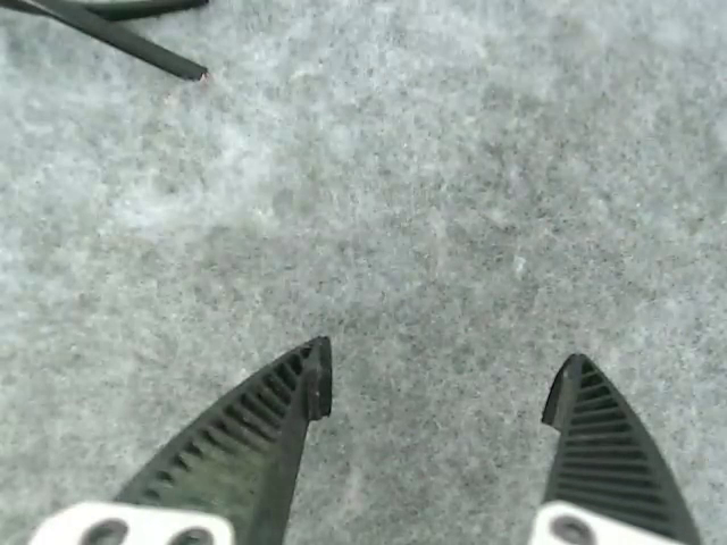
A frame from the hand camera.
The depth of the spot at (485, 320) is 0.149 m.
Checking the spot at (64, 215) against the spot at (482, 47), the farther from the camera turns out to be the spot at (482, 47).
Going straight from the spot at (485, 320) to the spot at (360, 67) covers 0.080 m.
The spot at (365, 239) has a depth from the camera of 0.143 m.
Measured from the camera, the spot at (86, 70) is 0.130 m away.
